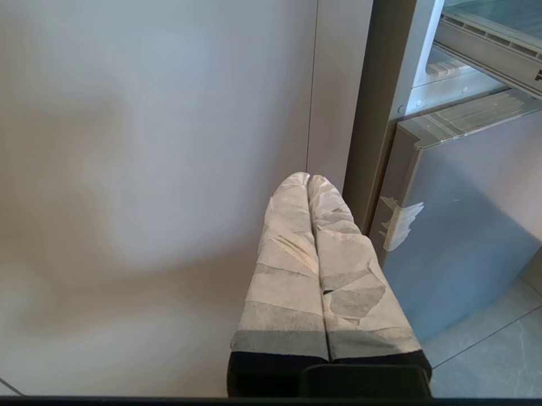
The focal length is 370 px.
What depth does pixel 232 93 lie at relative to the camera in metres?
0.359

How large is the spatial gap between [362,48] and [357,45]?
10 millimetres

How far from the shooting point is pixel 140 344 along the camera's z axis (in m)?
0.562

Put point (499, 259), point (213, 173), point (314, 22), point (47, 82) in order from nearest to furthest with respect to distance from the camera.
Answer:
1. point (47, 82)
2. point (314, 22)
3. point (213, 173)
4. point (499, 259)

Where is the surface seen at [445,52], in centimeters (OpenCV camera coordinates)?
(21.1, -18.3, 44.4)

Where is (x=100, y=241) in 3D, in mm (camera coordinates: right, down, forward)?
(-186, 41, 399)

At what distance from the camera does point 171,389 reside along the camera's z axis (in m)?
0.716

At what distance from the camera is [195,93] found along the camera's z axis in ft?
1.121

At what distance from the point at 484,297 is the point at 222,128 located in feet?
3.246

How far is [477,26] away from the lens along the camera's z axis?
396 millimetres

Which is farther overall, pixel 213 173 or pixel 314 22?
pixel 213 173

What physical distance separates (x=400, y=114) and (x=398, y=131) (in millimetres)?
25

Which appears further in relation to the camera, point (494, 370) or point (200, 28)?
point (494, 370)

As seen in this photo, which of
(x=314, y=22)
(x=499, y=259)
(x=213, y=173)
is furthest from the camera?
(x=499, y=259)

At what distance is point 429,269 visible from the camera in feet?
2.224

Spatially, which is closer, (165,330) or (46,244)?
(46,244)

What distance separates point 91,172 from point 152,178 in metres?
0.058

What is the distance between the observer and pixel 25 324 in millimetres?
428

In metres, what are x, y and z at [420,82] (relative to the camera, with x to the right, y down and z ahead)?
(0.182, -0.147, 0.447)

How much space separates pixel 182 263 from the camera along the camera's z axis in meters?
0.484

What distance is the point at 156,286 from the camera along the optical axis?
491 mm

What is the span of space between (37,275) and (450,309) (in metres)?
0.914

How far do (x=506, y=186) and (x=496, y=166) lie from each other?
0.285 ft
